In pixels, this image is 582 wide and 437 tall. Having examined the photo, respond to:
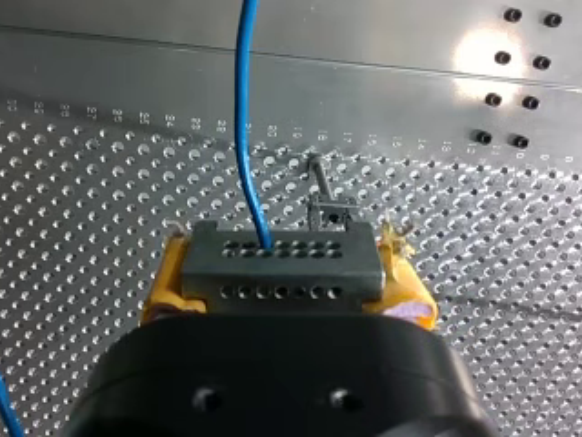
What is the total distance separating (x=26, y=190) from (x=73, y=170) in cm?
4.3

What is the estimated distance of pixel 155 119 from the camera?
1.401ft

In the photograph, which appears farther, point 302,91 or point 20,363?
point 20,363

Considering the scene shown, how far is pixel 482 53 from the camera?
417 mm

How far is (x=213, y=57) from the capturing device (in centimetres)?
41.2

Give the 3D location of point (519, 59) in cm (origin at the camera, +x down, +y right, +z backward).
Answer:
(-12.0, 17.2, -42.0)

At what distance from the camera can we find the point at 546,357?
0.52 metres

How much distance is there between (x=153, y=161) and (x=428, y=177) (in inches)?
8.78

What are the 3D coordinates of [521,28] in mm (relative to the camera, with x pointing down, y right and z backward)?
(-140, 169, -411)

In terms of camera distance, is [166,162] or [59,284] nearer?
[166,162]

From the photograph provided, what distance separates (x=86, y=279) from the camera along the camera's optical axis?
47.4cm

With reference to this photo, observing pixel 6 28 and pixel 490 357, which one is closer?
pixel 6 28

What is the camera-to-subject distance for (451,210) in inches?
18.15

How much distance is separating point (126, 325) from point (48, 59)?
231mm

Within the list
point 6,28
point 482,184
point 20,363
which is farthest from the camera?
point 20,363

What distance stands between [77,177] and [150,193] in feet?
0.19

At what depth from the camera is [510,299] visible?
1.620 ft

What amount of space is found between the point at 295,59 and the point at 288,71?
0.035 ft

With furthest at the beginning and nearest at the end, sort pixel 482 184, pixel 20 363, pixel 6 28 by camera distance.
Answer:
pixel 20 363, pixel 482 184, pixel 6 28

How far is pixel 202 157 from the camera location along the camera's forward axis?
43.9 cm

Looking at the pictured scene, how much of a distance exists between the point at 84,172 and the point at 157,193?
0.195ft

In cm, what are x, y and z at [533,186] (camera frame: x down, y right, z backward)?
(-2.6, 20.1, -45.8)

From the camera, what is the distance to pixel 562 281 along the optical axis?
489 mm
